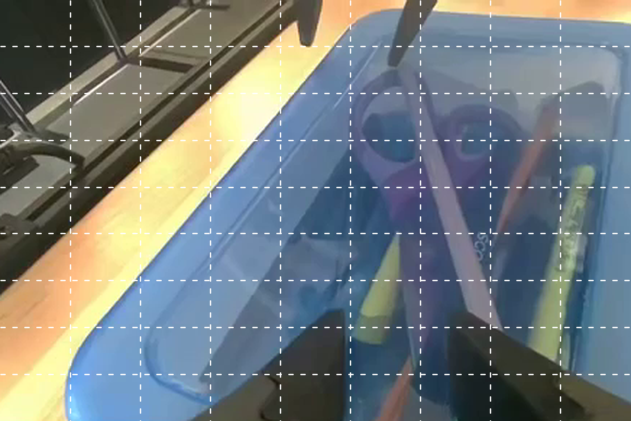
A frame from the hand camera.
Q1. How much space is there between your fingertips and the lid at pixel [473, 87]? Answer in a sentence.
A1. The distance from the fingertips to the lid at pixel [473, 87] is 16.3 cm.

